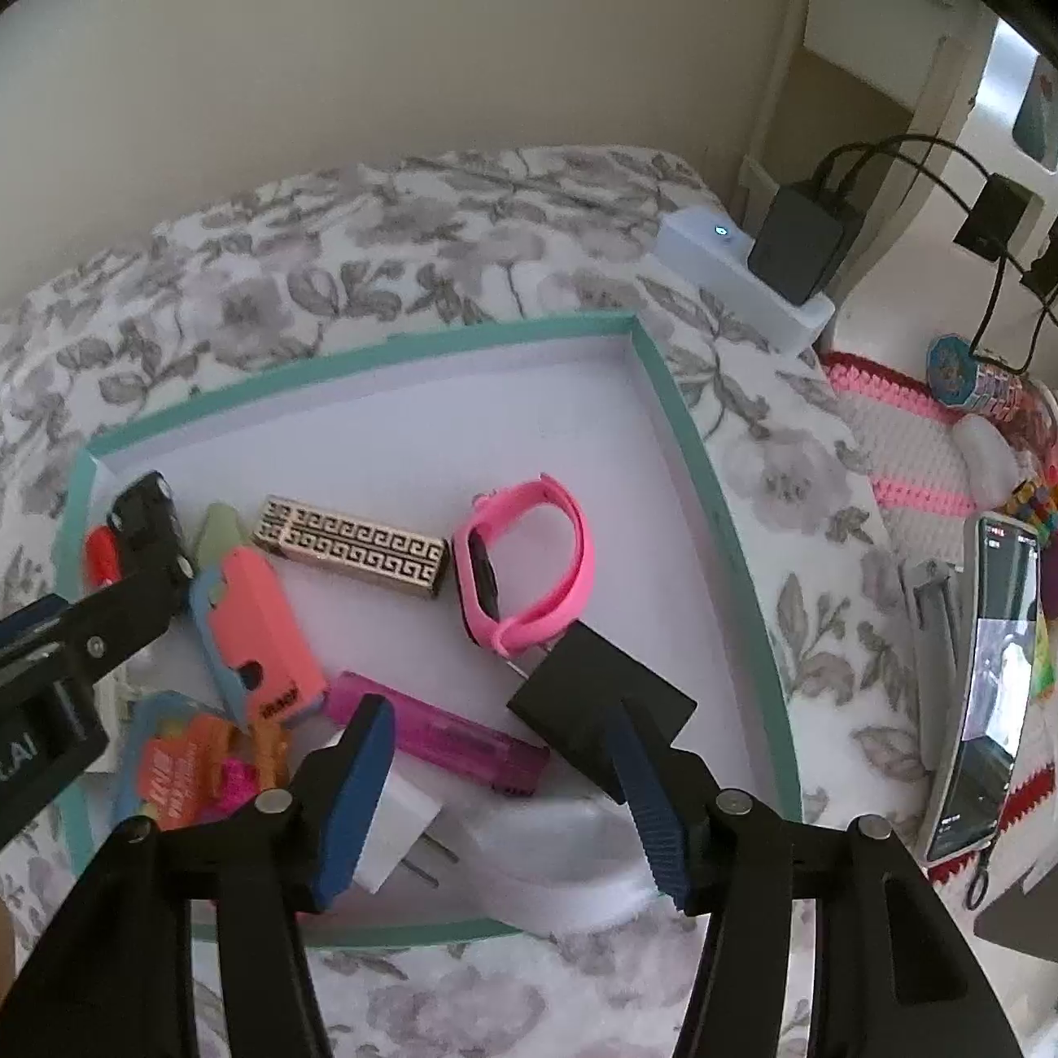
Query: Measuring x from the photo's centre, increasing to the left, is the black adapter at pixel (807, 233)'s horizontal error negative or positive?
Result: negative
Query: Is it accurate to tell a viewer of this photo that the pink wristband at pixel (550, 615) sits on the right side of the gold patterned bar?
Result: yes
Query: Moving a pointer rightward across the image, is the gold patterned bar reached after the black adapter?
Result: no
